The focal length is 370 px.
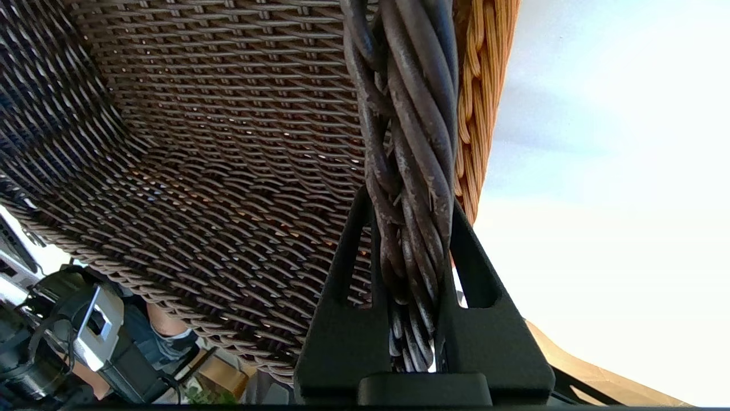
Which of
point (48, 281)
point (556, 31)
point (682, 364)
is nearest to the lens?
point (556, 31)

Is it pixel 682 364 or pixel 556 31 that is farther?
pixel 682 364

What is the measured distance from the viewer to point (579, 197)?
0.295 metres

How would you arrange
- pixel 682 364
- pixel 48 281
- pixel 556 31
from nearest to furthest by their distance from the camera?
pixel 556 31 < pixel 682 364 < pixel 48 281

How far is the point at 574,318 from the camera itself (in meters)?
0.348

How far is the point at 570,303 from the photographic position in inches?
13.48

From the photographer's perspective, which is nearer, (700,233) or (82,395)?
(700,233)

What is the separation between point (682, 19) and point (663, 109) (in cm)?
5.3

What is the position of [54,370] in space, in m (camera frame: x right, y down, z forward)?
(-0.396, 0.207, 0.466)

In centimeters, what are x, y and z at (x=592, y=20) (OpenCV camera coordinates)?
(14.4, -11.9, 23.1)

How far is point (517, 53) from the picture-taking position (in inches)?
10.26

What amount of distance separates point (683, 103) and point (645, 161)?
0.043 meters

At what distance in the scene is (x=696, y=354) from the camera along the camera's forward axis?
1.024 feet

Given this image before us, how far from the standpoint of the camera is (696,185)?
0.253 metres

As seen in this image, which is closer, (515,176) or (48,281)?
(515,176)

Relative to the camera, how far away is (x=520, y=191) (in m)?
0.314

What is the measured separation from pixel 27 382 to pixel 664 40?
70.0 cm

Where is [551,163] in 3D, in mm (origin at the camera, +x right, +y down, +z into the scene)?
(147, -35, 291)

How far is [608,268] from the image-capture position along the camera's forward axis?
313mm

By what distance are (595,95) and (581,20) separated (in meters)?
0.050

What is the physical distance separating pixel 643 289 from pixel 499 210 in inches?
5.27

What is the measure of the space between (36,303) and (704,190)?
69.8 centimetres

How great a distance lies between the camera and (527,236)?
0.330 metres
